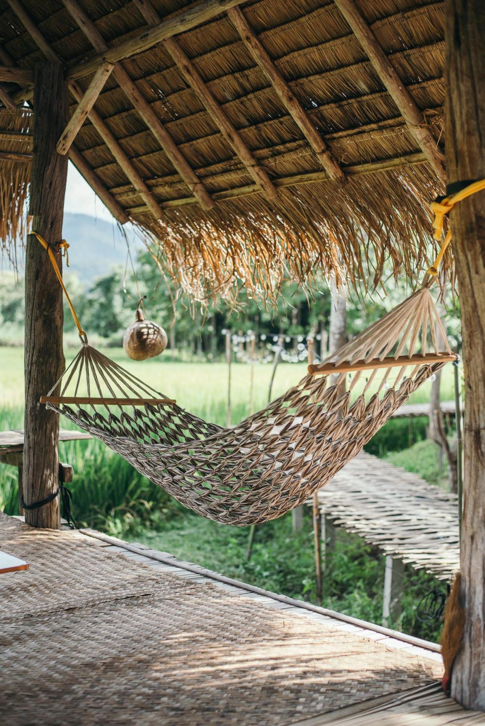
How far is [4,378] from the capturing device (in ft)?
33.4

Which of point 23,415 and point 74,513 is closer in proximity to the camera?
point 74,513

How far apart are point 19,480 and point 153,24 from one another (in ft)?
7.15

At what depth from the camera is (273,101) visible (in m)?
2.74

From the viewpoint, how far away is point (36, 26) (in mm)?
2982

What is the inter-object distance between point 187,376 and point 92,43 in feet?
25.8

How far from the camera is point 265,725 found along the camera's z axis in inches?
56.7

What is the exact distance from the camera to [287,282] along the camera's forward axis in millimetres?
3451

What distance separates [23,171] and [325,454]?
7.38 feet

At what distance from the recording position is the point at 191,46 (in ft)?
9.05

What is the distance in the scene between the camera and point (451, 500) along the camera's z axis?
5.31 metres

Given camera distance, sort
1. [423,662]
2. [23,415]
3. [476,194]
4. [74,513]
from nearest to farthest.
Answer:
1. [476,194]
2. [423,662]
3. [74,513]
4. [23,415]

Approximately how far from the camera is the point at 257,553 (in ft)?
18.0

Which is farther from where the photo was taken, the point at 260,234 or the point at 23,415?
the point at 23,415

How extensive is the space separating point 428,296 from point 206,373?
9.37 meters

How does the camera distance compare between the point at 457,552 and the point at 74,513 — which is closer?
the point at 457,552

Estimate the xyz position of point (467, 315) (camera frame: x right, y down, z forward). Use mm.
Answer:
(488, -103, 1514)

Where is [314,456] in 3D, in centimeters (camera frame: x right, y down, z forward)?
(20, 25, 190)

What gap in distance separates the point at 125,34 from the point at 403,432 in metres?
6.36

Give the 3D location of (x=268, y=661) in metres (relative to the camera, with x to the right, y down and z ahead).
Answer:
(0.07, 0.75, 1.77)

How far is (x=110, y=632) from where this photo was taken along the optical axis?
6.42 feet

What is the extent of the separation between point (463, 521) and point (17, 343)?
40.7 feet

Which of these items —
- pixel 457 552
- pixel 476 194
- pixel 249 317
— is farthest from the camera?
pixel 249 317
